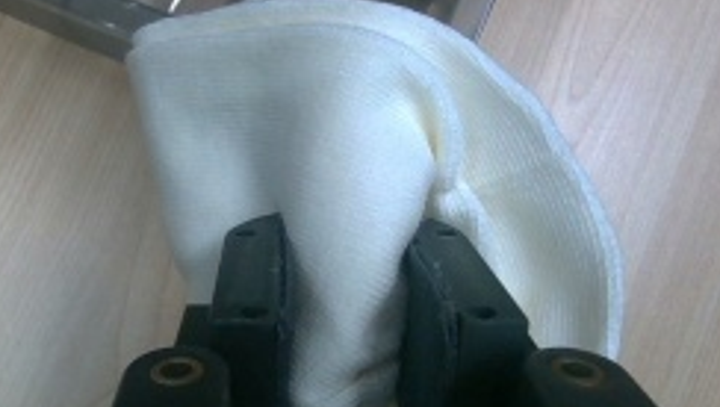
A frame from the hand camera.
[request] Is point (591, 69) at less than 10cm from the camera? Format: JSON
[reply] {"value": false}
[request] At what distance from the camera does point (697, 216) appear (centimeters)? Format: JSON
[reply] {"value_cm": 26.1}
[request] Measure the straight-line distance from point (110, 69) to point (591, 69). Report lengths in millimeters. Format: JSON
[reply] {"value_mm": 187}
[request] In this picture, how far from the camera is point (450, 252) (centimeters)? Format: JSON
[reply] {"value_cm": 9.7}
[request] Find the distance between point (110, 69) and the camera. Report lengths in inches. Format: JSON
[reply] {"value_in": 9.6}
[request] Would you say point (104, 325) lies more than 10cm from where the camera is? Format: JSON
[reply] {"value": true}
